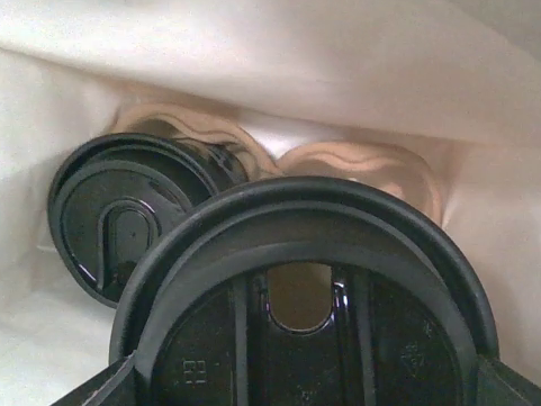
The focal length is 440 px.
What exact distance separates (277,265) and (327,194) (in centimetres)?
2.5

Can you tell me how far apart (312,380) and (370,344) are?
0.015 meters

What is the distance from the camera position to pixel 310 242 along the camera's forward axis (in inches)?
3.15

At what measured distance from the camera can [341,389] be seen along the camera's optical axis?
0.283 feet

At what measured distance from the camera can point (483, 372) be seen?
0.259 ft

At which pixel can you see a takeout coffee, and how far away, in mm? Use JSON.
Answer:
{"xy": [304, 351], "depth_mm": 88}

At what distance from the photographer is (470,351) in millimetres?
82

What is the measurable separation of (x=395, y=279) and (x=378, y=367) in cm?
1.8

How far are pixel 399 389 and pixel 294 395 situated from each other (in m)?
0.021

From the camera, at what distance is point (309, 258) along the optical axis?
0.080 metres

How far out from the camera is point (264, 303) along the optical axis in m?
0.087

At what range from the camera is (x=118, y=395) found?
0.074 meters

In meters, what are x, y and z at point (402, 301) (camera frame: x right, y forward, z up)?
(0.026, 0.084, -0.019)

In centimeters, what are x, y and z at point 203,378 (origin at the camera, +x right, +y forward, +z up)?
(-1.3, 8.4, -3.4)

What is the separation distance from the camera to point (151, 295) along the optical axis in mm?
95
